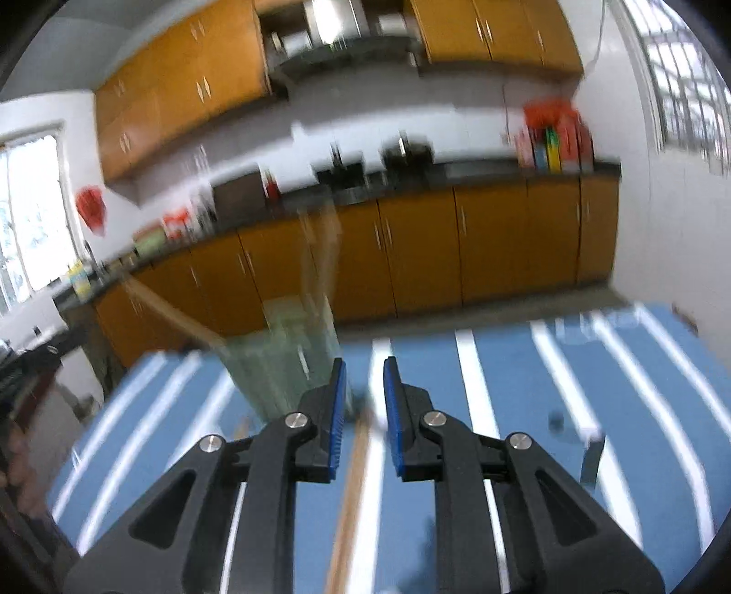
the point at [518, 138] to the wooden chopstick at pixel [352, 502] dist ... 2.06 m.
Distance (the point at [558, 332], the point at [339, 206]) ... 1.13 m.
Distance (the point at [366, 193], the point at [562, 341]) ... 1.14 m.
the wooden chopstick at pixel [352, 502] depth from viewpoint ... 0.23 m.
distance from the point at [226, 97] to the point at [396, 126] ... 1.09 m.
the point at [562, 341]-the point at [396, 126] closer to camera ... The point at [562, 341].
more distant of the point at [558, 332] / the point at [339, 206] ... The point at [339, 206].
depth reading for the point at [366, 193] ... 1.29 m.
